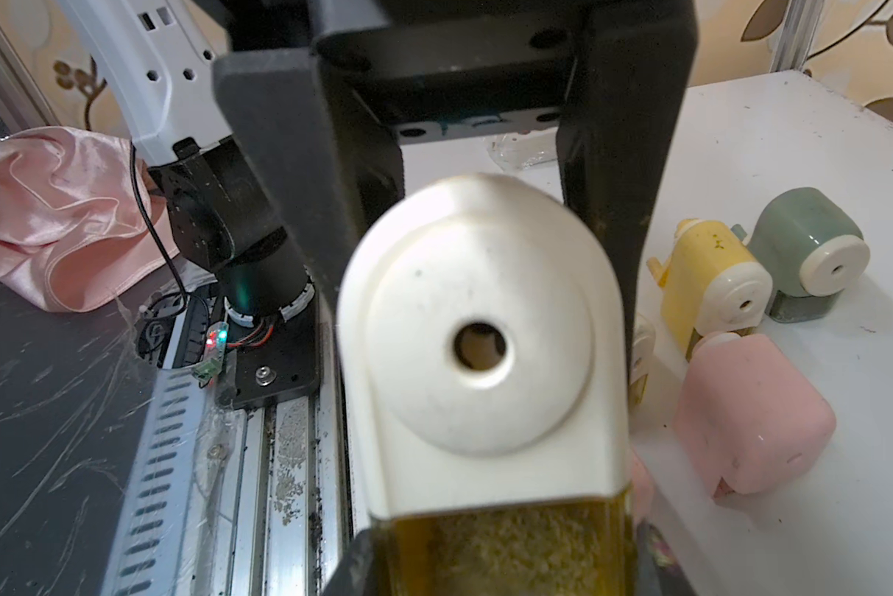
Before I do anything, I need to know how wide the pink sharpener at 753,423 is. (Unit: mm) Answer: The pink sharpener at 753,423: about 80 mm.
